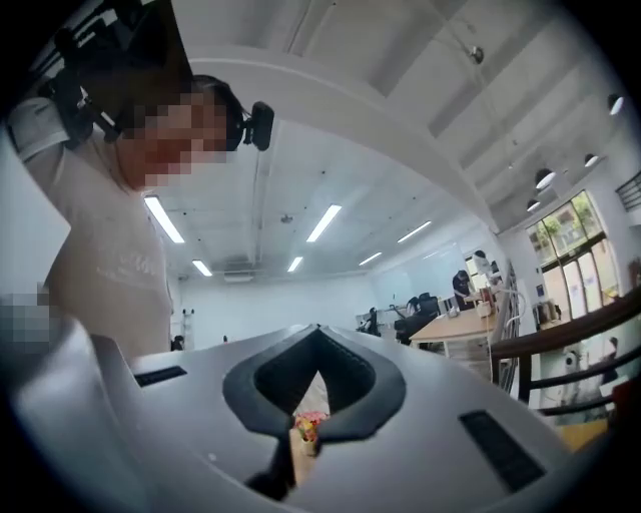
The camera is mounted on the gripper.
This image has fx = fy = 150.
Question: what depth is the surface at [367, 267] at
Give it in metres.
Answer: about 6.65 m

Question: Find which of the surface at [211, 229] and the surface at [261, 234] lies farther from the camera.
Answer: the surface at [261, 234]

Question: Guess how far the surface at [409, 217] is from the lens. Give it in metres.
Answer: about 4.54 m

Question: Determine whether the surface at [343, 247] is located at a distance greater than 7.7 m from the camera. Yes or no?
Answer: no

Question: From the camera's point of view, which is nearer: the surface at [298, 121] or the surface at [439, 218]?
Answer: the surface at [298, 121]

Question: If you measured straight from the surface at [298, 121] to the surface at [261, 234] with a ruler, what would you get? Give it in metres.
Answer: about 3.58 m

